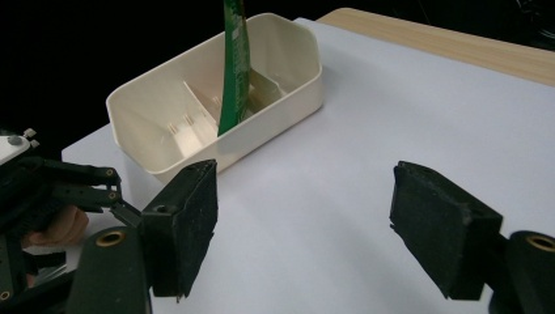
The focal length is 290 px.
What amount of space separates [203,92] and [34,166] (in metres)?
0.223

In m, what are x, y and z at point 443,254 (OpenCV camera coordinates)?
(0.044, 0.026, 0.074)

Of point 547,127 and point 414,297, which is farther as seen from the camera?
point 547,127

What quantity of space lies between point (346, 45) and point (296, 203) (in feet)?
0.969

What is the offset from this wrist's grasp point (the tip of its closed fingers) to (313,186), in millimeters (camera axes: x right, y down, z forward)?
(27, 23, 170)

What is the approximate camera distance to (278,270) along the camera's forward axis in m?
0.235

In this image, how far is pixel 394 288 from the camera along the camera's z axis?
201 mm

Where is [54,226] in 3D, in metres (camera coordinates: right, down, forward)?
(-0.203, 0.064, 0.257)

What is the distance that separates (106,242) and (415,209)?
84 mm

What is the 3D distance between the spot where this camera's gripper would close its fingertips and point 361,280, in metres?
0.142

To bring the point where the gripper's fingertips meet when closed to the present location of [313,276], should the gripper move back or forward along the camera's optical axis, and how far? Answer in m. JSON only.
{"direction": "forward", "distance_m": 0.111}

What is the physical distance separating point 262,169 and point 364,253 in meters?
0.141

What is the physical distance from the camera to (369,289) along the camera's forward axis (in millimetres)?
206

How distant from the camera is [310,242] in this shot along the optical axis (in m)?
0.243

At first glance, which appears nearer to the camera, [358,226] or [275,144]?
[358,226]

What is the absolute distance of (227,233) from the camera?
27.5 cm

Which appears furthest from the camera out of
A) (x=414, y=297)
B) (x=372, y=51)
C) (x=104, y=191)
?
(x=372, y=51)

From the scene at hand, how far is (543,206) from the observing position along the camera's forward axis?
0.210 m

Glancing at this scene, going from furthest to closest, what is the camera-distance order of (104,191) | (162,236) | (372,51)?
(372,51), (104,191), (162,236)

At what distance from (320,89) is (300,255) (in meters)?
0.189

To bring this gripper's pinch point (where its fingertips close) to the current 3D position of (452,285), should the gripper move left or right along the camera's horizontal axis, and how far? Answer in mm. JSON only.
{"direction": "right", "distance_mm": 35}

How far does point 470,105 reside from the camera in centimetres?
29.5

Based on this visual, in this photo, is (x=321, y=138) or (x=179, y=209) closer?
(x=179, y=209)

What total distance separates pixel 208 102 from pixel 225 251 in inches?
9.05

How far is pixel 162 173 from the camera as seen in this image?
0.928ft

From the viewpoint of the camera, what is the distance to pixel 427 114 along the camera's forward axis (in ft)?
0.994

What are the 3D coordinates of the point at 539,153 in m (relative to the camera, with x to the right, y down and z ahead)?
(0.221, -0.003, 0.238)
